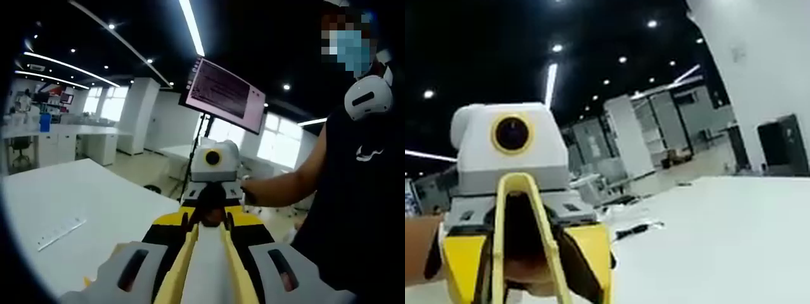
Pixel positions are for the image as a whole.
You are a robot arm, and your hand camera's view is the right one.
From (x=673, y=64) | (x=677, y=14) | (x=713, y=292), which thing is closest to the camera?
(x=713, y=292)

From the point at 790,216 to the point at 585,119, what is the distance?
5.23 metres

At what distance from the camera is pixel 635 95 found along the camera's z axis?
5.80 m

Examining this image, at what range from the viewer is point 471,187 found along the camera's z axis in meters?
0.20

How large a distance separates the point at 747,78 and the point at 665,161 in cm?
292.3

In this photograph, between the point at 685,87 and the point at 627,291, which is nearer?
the point at 627,291

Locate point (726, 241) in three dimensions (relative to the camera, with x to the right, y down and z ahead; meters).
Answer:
(0.367, 0.258, 0.896)

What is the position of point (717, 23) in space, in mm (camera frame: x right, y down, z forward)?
(1251, -1393, 3199)

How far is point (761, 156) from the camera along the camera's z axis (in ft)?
10.44

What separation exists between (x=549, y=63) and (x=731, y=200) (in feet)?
12.57

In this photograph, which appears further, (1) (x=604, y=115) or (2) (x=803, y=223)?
(1) (x=604, y=115)

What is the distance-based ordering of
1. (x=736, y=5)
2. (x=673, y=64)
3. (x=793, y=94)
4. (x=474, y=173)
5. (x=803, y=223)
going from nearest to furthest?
1. (x=474, y=173)
2. (x=803, y=223)
3. (x=793, y=94)
4. (x=736, y=5)
5. (x=673, y=64)

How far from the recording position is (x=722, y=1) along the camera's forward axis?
2.96 metres

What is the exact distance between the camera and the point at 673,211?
4.894 ft

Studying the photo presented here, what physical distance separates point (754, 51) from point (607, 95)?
10.835 feet

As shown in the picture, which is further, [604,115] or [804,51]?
[604,115]

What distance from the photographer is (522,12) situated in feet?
10.43

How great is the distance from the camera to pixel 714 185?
1719 mm

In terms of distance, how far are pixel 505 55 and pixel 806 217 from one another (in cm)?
389.0

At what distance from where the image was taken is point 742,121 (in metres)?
3.37

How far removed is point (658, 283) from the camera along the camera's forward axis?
2.590 ft

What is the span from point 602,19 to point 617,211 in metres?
2.87

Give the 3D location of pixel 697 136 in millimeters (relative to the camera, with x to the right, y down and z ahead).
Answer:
(1696, -299, 5875)
